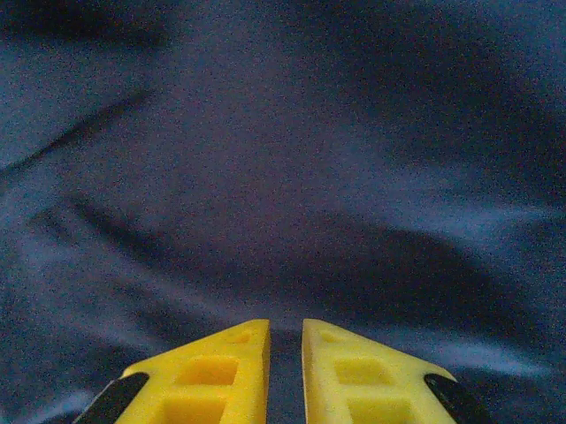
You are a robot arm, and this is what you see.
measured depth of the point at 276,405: 15 cm
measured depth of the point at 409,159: 10 cm
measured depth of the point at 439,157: 9 cm
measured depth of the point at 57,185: 18 cm
